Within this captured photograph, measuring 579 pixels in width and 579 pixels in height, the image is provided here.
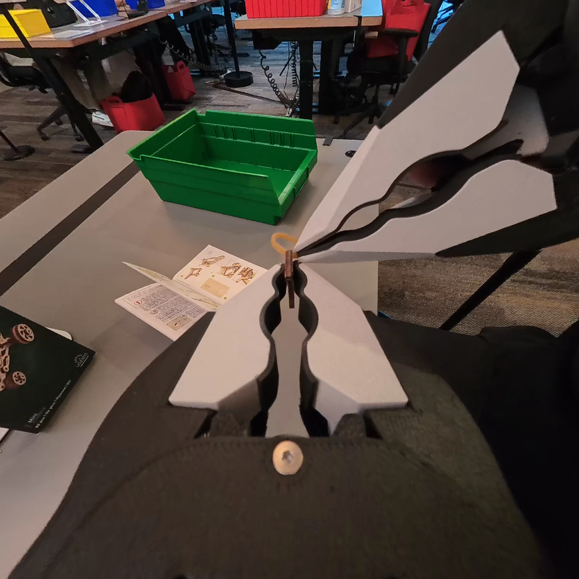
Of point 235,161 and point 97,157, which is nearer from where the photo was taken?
point 235,161

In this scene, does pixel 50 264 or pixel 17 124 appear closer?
pixel 50 264

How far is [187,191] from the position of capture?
1.499ft

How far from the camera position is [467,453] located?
0.175 ft

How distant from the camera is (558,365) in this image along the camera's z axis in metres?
0.204

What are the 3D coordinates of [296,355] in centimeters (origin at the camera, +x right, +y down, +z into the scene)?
(0.9, 8.2, 30.3)

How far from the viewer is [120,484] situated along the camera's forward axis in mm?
48

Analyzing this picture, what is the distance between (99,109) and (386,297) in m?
3.020

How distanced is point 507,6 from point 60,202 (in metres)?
0.727

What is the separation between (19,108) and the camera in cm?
293.7

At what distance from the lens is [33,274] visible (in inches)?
15.94

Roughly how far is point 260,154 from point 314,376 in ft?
1.930

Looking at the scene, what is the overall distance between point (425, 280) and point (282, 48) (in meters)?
5.020

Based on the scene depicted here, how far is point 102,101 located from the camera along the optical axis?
7.106 feet

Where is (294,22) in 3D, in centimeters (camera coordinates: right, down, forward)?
(2.4, -134.7, 122.7)

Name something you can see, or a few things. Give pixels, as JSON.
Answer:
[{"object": "yellow rubber band", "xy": [280, 241]}]

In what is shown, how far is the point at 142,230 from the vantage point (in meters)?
0.460

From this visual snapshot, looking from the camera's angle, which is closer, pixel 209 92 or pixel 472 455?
pixel 472 455
